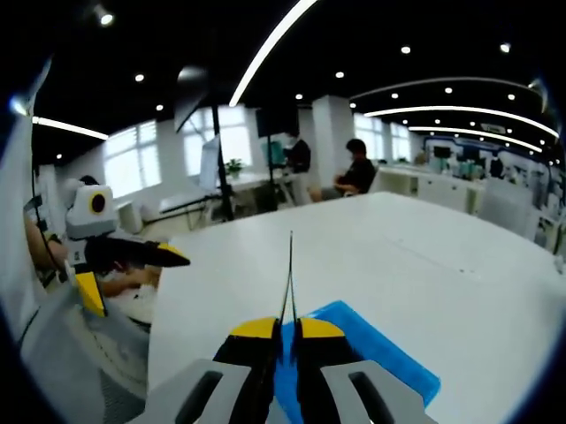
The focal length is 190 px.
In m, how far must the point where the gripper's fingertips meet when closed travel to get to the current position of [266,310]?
0.174

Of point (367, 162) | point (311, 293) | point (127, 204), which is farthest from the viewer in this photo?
point (127, 204)

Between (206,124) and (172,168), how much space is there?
1214 mm

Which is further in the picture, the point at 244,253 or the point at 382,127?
the point at 382,127

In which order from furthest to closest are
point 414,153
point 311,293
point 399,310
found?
1. point 414,153
2. point 311,293
3. point 399,310

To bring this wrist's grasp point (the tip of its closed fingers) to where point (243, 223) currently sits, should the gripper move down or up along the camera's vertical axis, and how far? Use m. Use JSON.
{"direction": "up", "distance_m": 0.073}

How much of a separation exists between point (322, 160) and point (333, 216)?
360.5 cm

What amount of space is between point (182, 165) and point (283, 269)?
4.062 m

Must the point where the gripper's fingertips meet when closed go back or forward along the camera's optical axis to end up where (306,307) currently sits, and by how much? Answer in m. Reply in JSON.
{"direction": "forward", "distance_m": 0.152}

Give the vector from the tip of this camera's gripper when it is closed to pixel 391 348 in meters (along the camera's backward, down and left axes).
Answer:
(-0.011, 0.061, -0.102)

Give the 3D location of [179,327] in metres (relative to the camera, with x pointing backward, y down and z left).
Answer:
(-0.236, 0.164, 0.172)

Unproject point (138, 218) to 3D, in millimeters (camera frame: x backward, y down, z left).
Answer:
(-3131, -162, 3163)

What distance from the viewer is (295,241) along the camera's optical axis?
51.2 cm

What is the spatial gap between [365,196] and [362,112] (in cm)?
485.0

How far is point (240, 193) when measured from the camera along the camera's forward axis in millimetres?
2588

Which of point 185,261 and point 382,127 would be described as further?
point 382,127

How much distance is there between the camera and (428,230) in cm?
48.8

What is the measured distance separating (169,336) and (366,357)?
282mm

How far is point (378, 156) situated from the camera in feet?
16.037

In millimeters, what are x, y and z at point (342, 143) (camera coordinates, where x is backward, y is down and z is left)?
(-3545, -1739, -1203)

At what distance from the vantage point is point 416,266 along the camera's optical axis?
1.090 feet

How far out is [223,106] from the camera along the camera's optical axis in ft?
11.242

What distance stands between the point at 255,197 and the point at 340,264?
237.1 cm

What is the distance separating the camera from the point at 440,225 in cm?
50.6

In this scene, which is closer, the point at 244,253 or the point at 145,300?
the point at 244,253

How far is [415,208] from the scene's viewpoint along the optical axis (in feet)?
2.319

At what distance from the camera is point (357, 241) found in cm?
47.7
